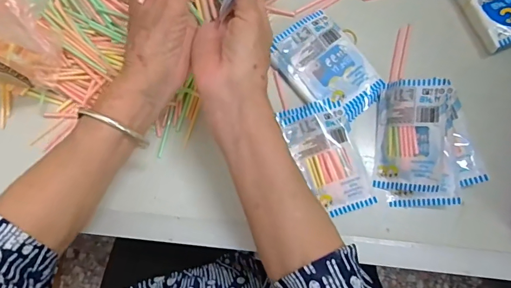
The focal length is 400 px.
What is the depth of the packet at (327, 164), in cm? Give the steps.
Edges: (307, 104), (348, 212)
Real span ≈ 11.3 cm
Span in pixels = √((348 - 307)² + (212 - 104)²) = 116 px
Depth = focal length · real span / span in pixels = 400 · 11.3 / 116 = 39.0 cm
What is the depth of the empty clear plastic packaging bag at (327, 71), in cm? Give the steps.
Edges: (289, 26), (364, 110)
Real span ≈ 11.7 cm
Span in pixels = √((364 - 289)² + (110 - 26)²) = 113 px
Depth = focal length · real span / span in pixels = 400 · 11.7 / 113 = 41.4 cm
